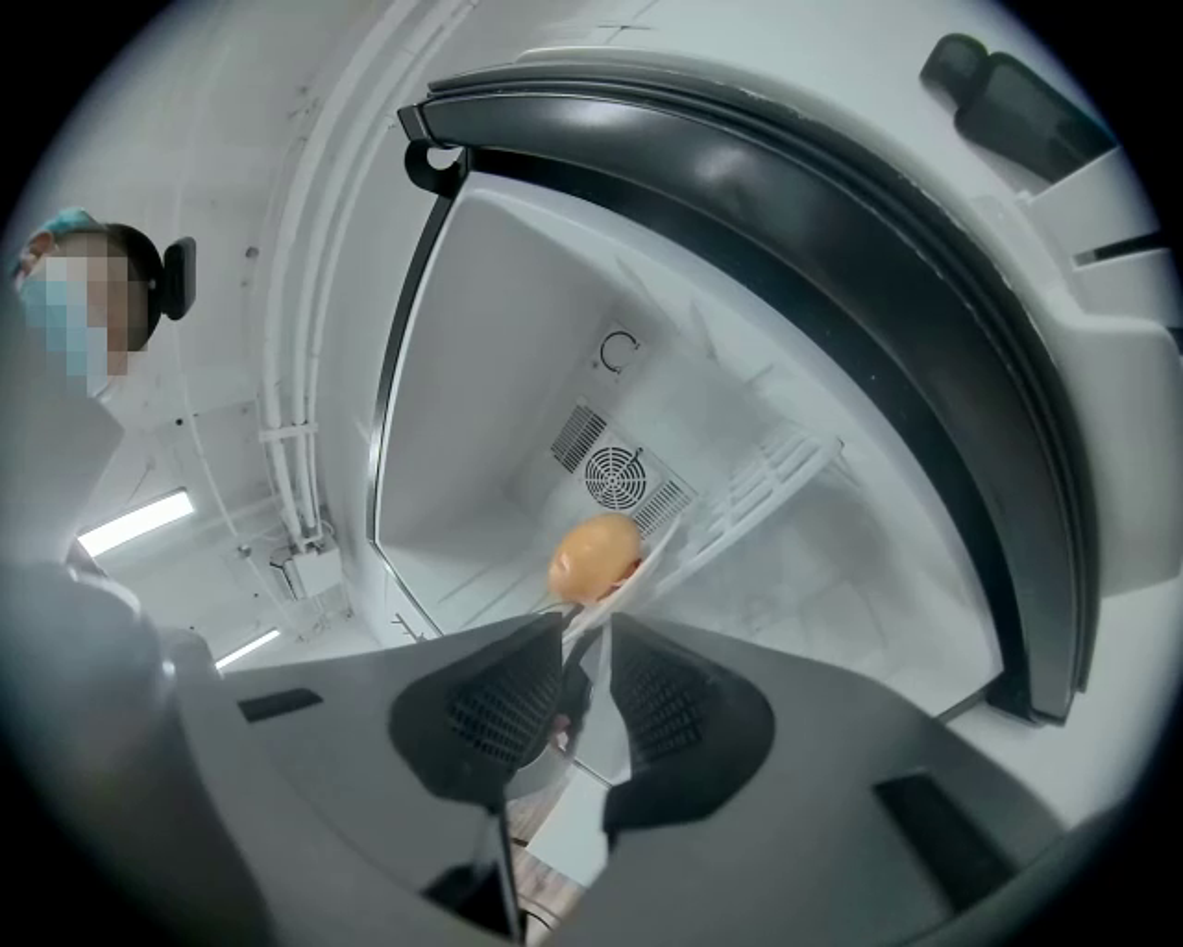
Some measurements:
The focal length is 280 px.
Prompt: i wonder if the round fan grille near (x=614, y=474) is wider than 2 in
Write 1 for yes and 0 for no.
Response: 1

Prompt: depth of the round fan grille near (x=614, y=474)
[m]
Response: 0.35

